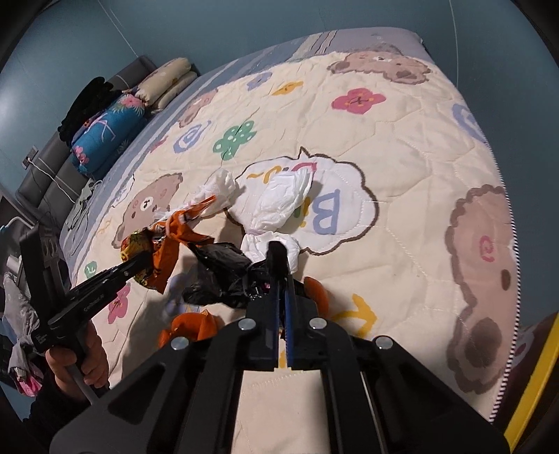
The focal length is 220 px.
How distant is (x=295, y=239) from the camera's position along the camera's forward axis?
205 mm

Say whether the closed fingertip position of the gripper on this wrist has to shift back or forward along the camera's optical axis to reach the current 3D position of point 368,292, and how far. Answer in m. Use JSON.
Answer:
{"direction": "forward", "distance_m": 0.023}

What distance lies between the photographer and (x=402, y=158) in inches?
7.79

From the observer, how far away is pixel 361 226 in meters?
0.18

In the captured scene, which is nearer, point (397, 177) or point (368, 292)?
point (368, 292)

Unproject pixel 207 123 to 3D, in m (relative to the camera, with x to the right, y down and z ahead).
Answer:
(-0.185, -0.259, 0.472)

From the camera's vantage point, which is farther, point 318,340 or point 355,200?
point 355,200

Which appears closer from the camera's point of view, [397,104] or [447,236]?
[447,236]

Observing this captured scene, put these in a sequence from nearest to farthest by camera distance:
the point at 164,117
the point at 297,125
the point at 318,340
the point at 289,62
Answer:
1. the point at 318,340
2. the point at 297,125
3. the point at 289,62
4. the point at 164,117

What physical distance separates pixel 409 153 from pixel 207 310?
0.27 metres

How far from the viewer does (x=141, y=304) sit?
256 mm

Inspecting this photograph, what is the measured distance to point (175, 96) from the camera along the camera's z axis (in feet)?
4.37

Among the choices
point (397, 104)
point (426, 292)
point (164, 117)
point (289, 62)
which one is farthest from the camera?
point (164, 117)

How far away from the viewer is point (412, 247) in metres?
0.15

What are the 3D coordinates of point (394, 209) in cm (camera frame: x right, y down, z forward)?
(10.4, -1.6, 17.6)

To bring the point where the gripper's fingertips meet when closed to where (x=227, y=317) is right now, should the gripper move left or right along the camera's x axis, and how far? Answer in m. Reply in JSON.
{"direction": "left", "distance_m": 0.054}

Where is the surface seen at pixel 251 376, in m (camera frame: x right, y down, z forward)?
(-0.025, 0.129, 0.151)

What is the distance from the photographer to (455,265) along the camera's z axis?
0.13m

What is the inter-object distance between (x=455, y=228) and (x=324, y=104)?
0.899 ft

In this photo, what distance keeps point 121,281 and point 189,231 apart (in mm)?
93

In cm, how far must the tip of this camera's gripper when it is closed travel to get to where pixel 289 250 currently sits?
6.2

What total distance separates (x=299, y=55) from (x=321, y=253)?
0.96m

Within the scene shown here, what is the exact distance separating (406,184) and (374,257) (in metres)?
0.08

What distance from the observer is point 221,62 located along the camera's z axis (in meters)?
1.39

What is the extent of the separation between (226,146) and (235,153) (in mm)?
44

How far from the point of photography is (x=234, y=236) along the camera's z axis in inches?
9.91

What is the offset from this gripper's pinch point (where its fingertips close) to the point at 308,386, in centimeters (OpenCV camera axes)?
(2.0, 8.6, 0.0)
